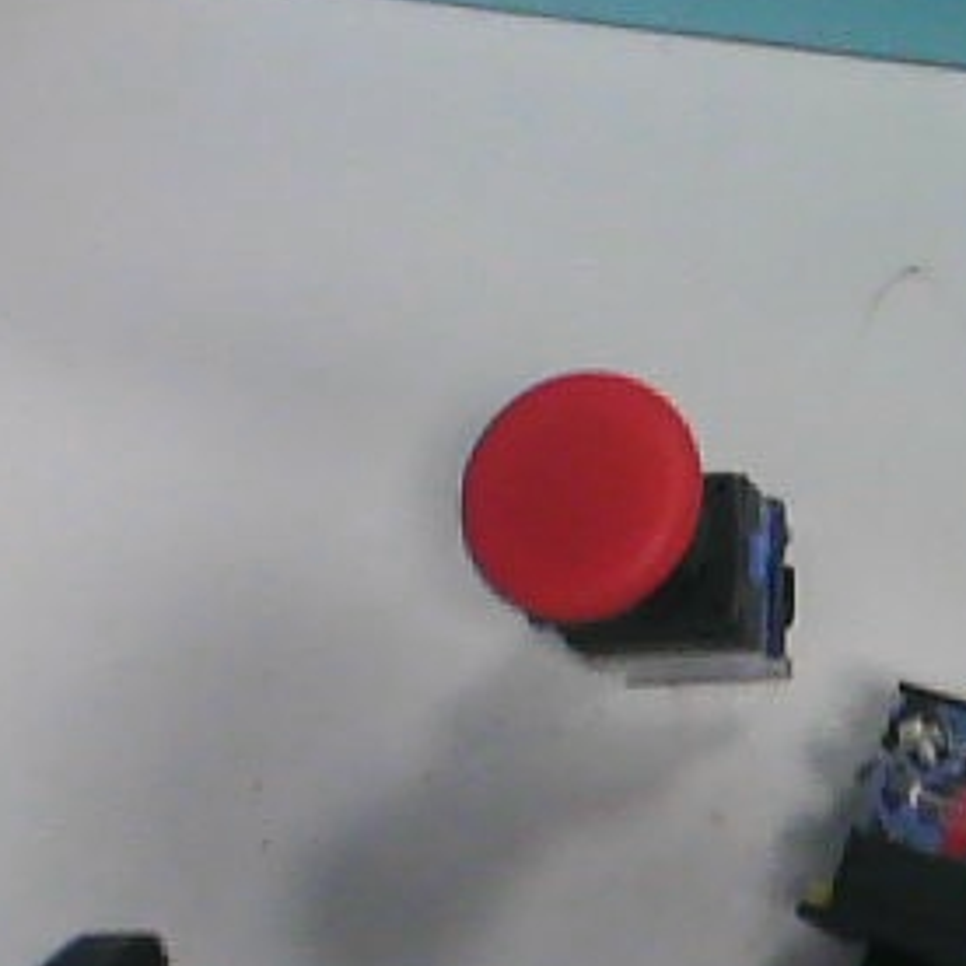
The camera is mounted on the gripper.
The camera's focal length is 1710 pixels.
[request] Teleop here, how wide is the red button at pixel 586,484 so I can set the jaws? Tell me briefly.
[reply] Probably around 3.7 cm.
